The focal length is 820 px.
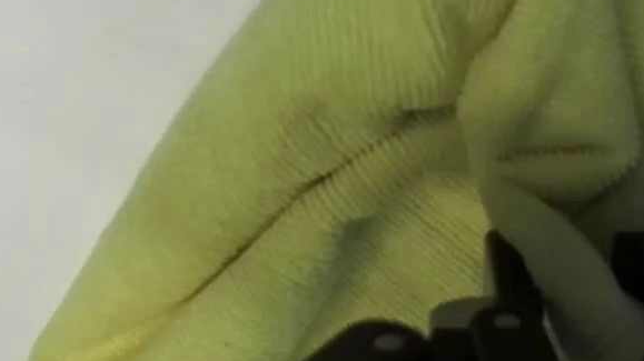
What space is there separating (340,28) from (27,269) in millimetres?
110

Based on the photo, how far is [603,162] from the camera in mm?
151

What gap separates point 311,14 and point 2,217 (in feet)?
0.333

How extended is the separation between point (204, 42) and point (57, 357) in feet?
0.257

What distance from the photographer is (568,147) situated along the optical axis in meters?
0.153

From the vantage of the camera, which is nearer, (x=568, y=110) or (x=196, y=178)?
(x=568, y=110)

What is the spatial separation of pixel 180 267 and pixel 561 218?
0.079m

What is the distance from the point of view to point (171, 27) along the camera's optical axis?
0.188 metres

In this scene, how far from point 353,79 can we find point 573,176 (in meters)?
0.046

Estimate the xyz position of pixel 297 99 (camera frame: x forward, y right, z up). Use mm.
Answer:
(157, -4, 16)

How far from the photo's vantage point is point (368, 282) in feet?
0.584

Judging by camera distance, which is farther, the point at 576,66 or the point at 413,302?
the point at 413,302

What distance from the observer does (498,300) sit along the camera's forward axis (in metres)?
0.133

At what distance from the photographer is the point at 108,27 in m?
0.190

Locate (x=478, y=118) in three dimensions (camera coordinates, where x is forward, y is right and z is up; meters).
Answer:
(0.154, 0.030, 0.012)

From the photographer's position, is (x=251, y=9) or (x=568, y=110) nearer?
(x=568, y=110)

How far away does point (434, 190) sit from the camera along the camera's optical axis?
0.551ft

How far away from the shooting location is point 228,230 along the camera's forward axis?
171 mm

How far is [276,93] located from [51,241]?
0.272 feet

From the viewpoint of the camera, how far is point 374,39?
150 millimetres

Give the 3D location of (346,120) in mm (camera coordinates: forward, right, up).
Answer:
(158, 5, 12)
